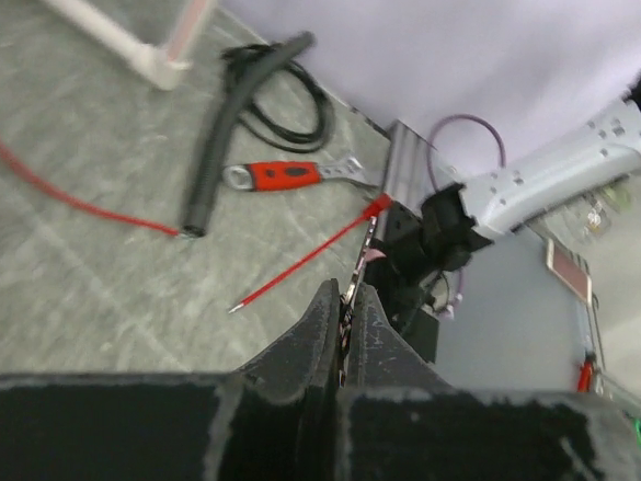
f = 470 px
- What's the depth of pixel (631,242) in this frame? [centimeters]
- The camera is 114.1 centimeters from pixel (631,242).
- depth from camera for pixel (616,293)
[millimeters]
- Its depth is about 1407 millimeters.
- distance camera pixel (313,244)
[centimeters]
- 57.7 centimeters, roughly.
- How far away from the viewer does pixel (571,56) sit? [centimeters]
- Depth: 65.7 centimeters.
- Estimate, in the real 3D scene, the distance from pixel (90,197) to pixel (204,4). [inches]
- About 8.1 inches, straight-line.
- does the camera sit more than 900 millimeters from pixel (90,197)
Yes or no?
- No.
